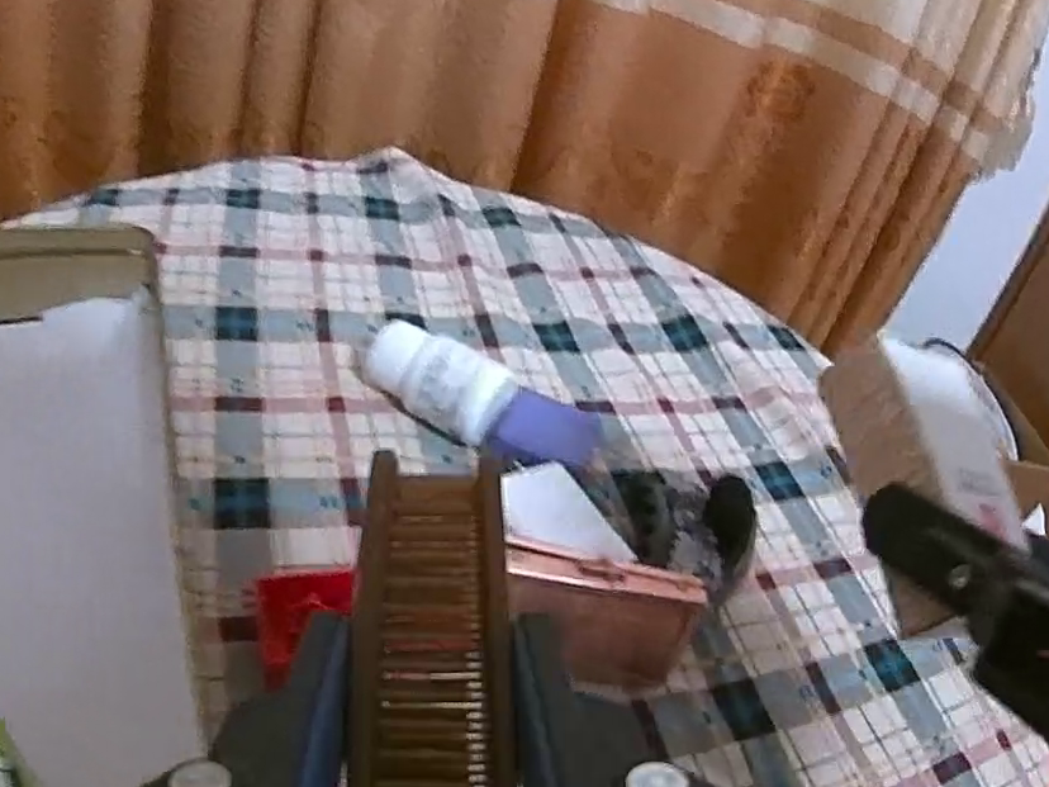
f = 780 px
how wide would u say the white bottle near 447,384 is
Give it in meters. A rough figure will do. Digits only.
0.03
How long is it, the white bottle near 447,384 in meters? A rough figure will do. Digits only.
0.06
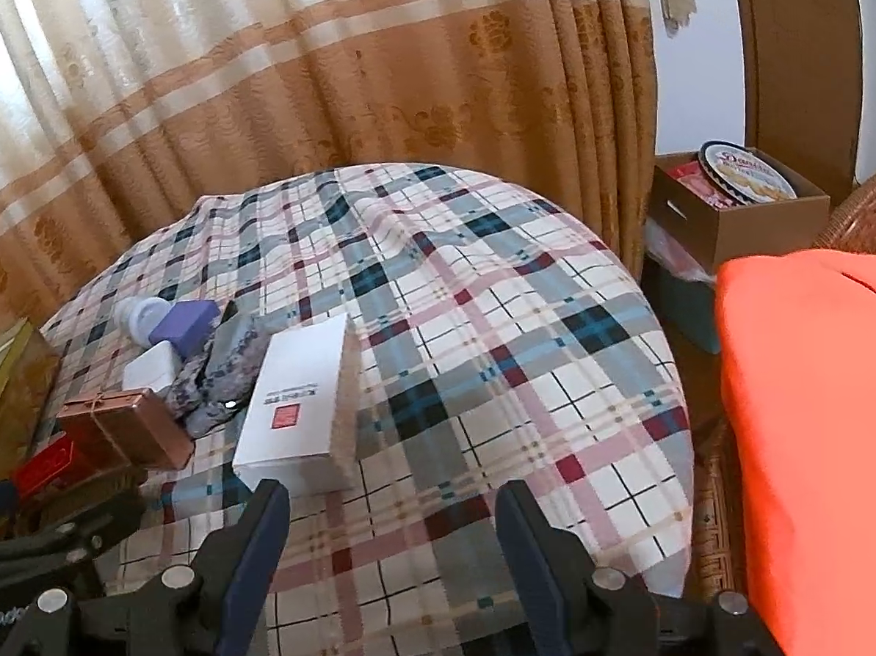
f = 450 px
how wide would u say the white carton near 297,437 is
Give it in meters. A rough figure will do. Digits only.
0.04
